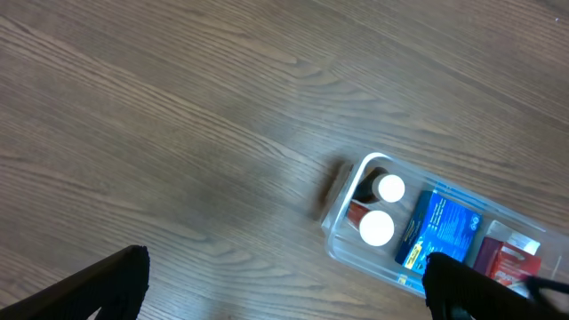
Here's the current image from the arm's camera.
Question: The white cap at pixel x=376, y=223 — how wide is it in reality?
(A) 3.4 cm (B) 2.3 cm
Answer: A

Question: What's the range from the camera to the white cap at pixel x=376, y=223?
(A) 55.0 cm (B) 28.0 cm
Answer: B

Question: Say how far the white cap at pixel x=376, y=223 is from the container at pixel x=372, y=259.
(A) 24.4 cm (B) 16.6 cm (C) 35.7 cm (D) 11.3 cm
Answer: B

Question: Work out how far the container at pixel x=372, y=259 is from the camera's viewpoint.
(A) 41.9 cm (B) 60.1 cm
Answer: A

